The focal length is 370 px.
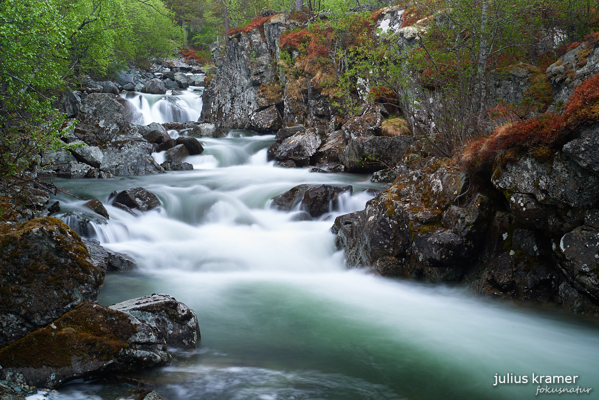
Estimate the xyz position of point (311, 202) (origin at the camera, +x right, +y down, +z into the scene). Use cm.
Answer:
(38, 6, 1192)

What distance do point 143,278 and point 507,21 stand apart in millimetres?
10993

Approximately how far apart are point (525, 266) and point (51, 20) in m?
13.5

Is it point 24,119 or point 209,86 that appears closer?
point 24,119

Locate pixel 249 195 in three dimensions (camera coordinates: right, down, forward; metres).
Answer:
(-1.86, -0.17, 13.86)

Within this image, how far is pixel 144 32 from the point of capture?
40411 mm

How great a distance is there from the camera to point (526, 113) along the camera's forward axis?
23.9ft

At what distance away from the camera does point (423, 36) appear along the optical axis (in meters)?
13.8

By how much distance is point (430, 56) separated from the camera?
33.6 ft

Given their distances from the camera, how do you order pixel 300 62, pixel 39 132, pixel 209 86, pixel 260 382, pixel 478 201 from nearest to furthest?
1. pixel 260 382
2. pixel 478 201
3. pixel 39 132
4. pixel 300 62
5. pixel 209 86

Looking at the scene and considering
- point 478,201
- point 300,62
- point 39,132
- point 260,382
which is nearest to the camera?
point 260,382

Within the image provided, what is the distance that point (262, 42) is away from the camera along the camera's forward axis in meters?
27.2

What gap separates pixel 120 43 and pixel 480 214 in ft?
121

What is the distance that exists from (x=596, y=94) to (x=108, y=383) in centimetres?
744

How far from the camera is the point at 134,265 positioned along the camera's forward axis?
347 inches

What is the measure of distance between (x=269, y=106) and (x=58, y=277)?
22611 mm

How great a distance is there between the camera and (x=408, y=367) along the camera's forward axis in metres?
4.81

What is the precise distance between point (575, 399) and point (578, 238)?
2.50 meters

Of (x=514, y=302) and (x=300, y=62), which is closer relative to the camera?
(x=514, y=302)

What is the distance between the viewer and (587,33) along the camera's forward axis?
10.6 metres

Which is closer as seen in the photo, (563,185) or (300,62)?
(563,185)

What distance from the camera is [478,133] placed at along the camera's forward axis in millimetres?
9105

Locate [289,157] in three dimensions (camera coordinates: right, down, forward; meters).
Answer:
(-0.50, -2.18, 18.88)
